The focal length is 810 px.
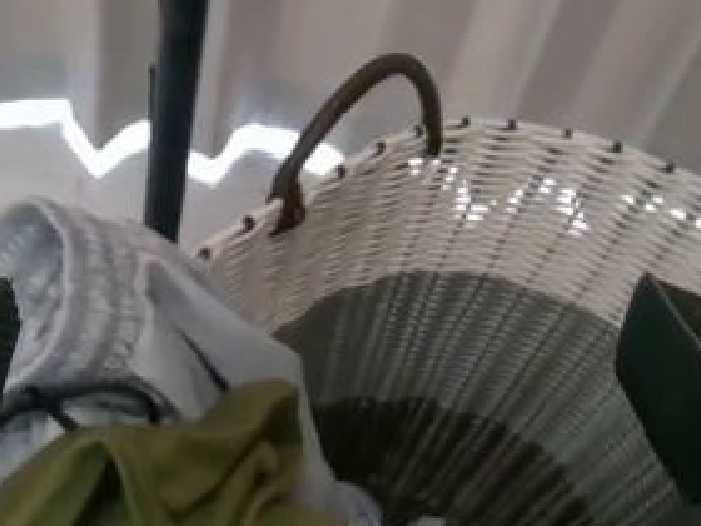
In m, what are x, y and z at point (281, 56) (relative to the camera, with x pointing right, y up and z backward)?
(-0.104, 0.299, -1.198)

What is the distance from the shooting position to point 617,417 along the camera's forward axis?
27.98 inches

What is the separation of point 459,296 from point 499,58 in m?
0.606

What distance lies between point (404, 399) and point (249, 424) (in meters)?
0.457

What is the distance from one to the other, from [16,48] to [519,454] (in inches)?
35.58

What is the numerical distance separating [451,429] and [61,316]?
523mm

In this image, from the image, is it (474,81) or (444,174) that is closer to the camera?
(444,174)

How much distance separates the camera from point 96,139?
117.8 centimetres

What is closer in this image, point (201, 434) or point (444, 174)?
point (201, 434)

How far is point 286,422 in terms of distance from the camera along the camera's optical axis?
1.128ft

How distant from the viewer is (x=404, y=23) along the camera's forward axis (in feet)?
3.837

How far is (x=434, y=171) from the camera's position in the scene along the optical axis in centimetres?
57.9

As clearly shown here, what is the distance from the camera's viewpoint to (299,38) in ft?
3.866

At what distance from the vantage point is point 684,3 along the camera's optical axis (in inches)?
45.51

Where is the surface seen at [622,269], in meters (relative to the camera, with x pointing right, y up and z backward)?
(0.211, -0.006, -0.665)

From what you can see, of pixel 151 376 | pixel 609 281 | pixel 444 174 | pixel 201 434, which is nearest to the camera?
pixel 201 434

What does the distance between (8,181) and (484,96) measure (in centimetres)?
69.3

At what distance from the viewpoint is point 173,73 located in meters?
0.452

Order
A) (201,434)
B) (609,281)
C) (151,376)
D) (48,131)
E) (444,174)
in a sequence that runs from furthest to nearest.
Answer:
(48,131) → (609,281) → (444,174) → (151,376) → (201,434)

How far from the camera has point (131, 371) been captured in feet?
1.121

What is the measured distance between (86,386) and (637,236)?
459 millimetres

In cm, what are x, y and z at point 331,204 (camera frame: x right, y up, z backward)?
(-1.3, 3.6, -51.0)

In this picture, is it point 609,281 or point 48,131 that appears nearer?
point 609,281
